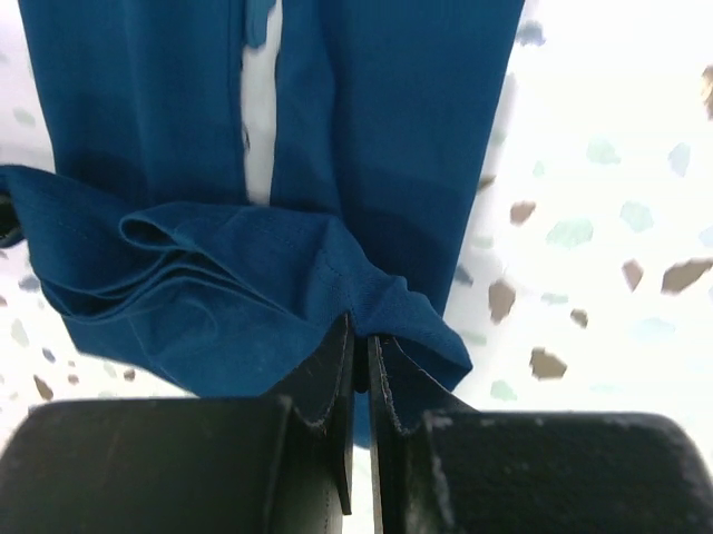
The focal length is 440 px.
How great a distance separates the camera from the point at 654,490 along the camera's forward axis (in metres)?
0.03

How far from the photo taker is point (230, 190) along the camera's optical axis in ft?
0.64

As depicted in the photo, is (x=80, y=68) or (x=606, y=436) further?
(x=80, y=68)

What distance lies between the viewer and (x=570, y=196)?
17.6 centimetres

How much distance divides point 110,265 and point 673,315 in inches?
8.92

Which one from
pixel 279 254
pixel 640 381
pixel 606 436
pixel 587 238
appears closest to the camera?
pixel 606 436

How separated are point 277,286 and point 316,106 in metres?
0.07

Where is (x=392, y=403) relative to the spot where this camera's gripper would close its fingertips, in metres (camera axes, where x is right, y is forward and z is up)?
(0.006, -0.073, -0.005)

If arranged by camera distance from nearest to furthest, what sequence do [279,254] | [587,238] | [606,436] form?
[606,436], [279,254], [587,238]

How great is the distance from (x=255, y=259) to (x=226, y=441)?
4.66 inches

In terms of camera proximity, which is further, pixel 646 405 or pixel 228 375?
pixel 646 405

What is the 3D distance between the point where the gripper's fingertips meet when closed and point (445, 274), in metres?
0.06

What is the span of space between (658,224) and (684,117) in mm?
40

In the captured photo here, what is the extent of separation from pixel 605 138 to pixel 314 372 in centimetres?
14.4

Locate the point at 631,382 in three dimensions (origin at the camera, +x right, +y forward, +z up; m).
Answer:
(0.124, 0.202, -0.050)

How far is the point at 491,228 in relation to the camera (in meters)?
0.19

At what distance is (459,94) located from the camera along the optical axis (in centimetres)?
16.2

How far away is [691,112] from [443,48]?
0.09 m

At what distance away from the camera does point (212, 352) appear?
0.18 metres

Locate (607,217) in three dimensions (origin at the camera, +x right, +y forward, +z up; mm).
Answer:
(98, 176, 23)

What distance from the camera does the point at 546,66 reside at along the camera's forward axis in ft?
0.52

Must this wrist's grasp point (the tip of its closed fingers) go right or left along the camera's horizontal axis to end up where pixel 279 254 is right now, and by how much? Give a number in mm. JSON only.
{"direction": "left", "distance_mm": 28}

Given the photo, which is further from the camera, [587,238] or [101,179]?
[101,179]

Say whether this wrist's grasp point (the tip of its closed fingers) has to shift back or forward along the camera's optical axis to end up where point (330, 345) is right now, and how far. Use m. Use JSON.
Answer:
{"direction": "back", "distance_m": 0.037}

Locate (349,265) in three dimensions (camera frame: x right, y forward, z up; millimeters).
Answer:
(-6, 150, 3)

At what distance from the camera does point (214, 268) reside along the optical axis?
5.77 inches

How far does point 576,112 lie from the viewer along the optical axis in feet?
0.54
